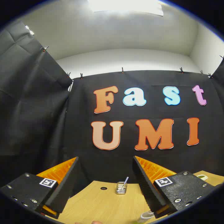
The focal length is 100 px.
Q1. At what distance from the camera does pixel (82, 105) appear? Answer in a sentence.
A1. Looking through the camera, pixel (82, 105) is about 1048 mm away.

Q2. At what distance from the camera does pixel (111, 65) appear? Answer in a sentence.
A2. Looking through the camera, pixel (111, 65) is about 1841 mm away.

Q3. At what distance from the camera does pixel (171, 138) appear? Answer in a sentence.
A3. Looking through the camera, pixel (171, 138) is about 748 mm away.

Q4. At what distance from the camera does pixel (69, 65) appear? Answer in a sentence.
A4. Looking through the camera, pixel (69, 65) is about 2128 mm away.

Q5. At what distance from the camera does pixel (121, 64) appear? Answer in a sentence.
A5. Looking through the camera, pixel (121, 64) is about 1819 mm away.

